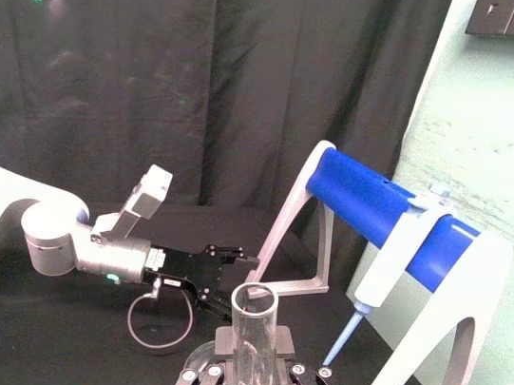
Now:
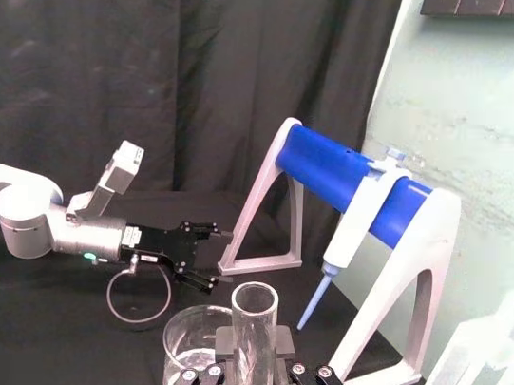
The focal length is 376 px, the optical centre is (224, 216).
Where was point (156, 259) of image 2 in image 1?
[179, 284]
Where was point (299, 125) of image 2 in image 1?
[333, 148]
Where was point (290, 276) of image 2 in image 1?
[315, 302]
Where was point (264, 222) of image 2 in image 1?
[291, 244]
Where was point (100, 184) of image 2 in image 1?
[126, 208]
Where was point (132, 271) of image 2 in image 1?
[154, 295]
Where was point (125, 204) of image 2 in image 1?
[151, 217]
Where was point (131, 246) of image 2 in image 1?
[155, 269]
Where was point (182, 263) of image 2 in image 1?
[206, 290]
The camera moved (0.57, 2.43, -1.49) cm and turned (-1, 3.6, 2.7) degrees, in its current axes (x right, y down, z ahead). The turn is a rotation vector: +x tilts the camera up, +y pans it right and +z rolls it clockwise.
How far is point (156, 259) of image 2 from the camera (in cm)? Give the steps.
Match in image 1: (179, 284)
Lens distortion: small
Without the rotation = (179, 284) rotated by (1, -3.6, -2.7) degrees = (158, 280)
Parallax in y = 280 − 259 = 21 px
Pixels from centre = 280 − 216 = 64 px
Depth = (focal length × move down − pixels from centre × move ahead) ÷ parallax = (376 × 2.43 − 64 × (-1.49)) ÷ 21 = (913.68 − (-95.36)) ÷ 21 = 1009.04 ÷ 21 = 48.0 cm
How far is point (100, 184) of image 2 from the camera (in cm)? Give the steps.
Match in image 1: (126, 208)
Lens distortion: small
Without the rotation = (126, 208) rotated by (1, -3.6, -2.7) degrees = (100, 206)
Parallax in y = 206 − 184 = 22 px
Pixels from centre = 206 − 216 = -10 px
Depth = (focal length × move down − pixels from centre × move ahead) ÷ parallax = (376 × 2.43 − (-10) × (-1.49)) ÷ 22 = (913.68 − 14.9) ÷ 22 = 898.78 ÷ 22 = 40.9 cm
